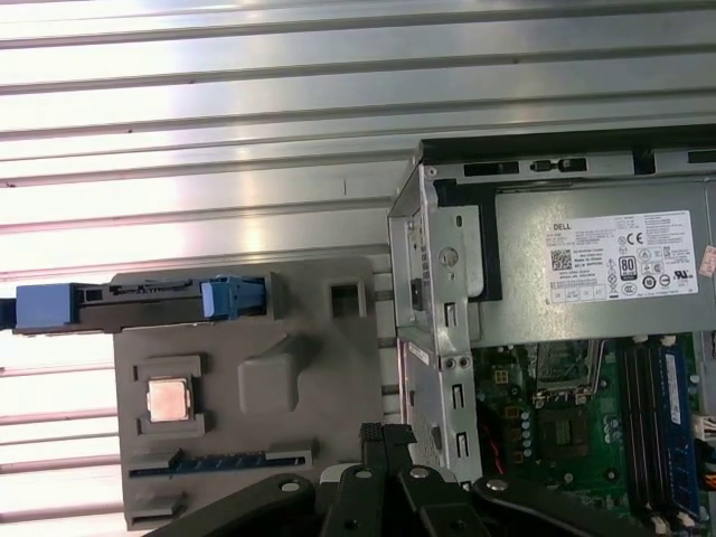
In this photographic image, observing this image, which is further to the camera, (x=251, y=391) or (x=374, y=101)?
(x=374, y=101)

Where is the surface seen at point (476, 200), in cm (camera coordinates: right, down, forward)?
(5.7, -3.5, 21.1)

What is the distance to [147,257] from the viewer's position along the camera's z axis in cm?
37.5

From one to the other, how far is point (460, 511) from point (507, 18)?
421mm

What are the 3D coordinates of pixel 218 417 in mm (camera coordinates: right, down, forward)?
(-112, 118, 363)

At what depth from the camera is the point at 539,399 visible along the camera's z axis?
357 mm

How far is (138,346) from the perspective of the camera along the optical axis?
0.363 metres

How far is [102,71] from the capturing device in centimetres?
38.1

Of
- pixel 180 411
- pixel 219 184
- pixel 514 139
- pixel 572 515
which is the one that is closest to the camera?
pixel 572 515

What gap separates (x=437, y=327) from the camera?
0.206 m

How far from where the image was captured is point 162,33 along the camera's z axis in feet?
1.256

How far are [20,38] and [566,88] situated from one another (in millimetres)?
478

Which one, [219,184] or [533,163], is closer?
[533,163]

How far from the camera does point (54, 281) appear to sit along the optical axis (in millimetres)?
373

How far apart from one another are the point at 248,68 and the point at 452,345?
0.308 metres

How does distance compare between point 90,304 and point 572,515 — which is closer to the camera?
point 572,515

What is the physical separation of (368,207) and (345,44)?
0.478 ft

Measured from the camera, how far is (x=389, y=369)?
374 millimetres

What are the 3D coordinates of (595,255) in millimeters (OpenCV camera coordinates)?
(121, -9, 222)

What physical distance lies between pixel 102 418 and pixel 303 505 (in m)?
0.337

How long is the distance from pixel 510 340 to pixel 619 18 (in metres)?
0.352

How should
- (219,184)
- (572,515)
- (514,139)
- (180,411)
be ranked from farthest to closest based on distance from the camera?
(219,184), (180,411), (514,139), (572,515)

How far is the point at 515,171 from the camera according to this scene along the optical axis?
214 mm
